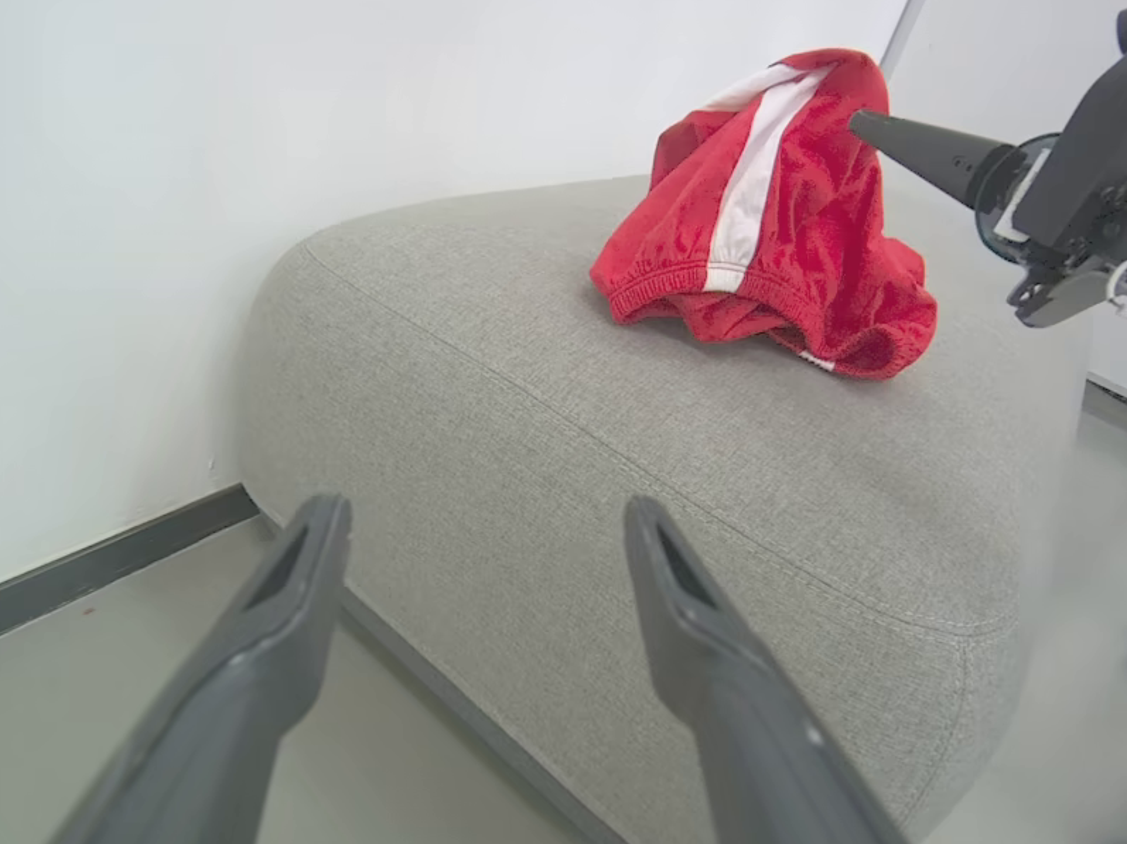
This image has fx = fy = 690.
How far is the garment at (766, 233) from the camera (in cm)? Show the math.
Actual size ≈ 17.2 cm
Opposite edges: (591, 274), (881, 207)
Size in the image = √((881 − 591)² + (274 − 207)²) = 298 px
Distance from the camera = focal length × actual size / size in the image = 690 × 17.2 / 298 = 39.8 cm
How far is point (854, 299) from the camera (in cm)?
41.6
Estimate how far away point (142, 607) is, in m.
0.61
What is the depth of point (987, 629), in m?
0.33
